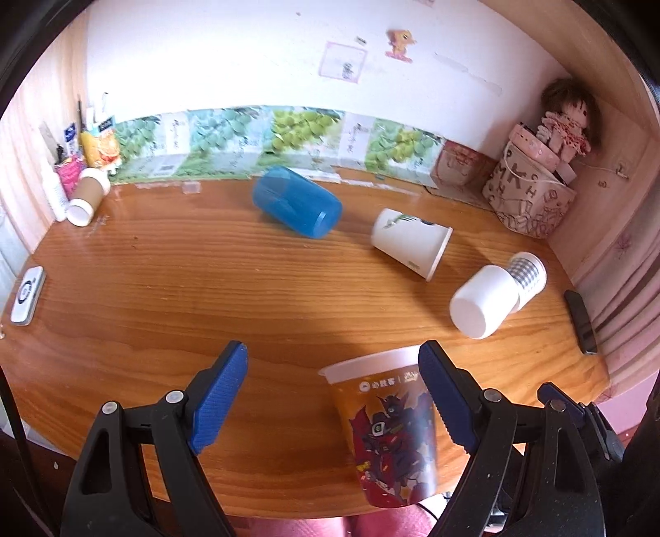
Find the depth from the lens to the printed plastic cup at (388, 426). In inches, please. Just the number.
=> 5.2
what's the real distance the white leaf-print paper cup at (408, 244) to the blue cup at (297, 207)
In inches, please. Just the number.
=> 5.3
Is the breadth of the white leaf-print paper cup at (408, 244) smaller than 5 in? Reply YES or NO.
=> YES.
